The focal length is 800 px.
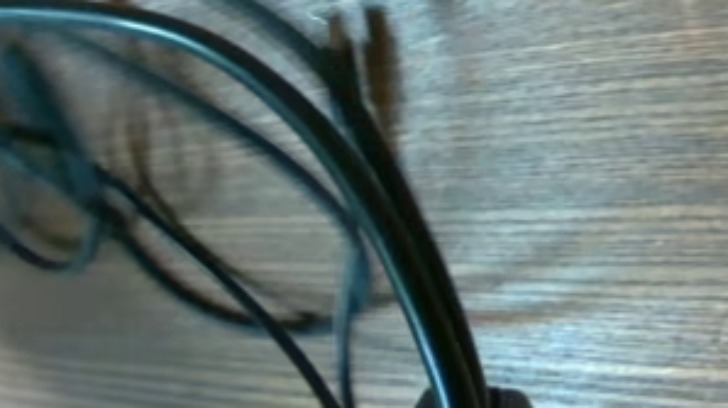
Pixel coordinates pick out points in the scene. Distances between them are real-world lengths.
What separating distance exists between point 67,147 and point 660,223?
0.554 feet

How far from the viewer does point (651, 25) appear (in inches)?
5.22

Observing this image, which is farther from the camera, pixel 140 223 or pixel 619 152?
pixel 140 223

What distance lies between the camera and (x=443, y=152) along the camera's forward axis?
6.60 inches

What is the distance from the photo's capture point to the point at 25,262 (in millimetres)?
274

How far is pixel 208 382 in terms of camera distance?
244 mm

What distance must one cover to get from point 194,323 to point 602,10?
15.1 cm

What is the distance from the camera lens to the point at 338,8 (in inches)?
6.64

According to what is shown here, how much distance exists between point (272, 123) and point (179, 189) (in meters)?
0.041

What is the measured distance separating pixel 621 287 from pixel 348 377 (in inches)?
3.25

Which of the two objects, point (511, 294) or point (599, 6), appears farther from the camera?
point (511, 294)

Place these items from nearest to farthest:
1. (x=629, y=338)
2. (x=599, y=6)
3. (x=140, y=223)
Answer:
1. (x=599, y=6)
2. (x=629, y=338)
3. (x=140, y=223)

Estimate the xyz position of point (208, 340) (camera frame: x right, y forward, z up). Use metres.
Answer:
(-0.043, 0.237, -0.038)

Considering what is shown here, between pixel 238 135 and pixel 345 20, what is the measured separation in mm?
46

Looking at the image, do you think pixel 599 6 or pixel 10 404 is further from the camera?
pixel 10 404

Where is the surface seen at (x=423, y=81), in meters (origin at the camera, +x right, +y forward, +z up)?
(0.013, 0.164, 0.025)

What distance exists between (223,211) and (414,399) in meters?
0.068

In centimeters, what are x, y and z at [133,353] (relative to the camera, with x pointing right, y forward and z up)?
(-6.9, 26.0, -4.5)

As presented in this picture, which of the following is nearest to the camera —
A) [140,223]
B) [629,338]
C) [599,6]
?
[599,6]

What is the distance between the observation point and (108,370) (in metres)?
0.272

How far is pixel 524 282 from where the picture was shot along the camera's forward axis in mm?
169

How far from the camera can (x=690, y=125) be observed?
0.444 feet

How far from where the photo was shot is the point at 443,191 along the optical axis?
0.172 meters
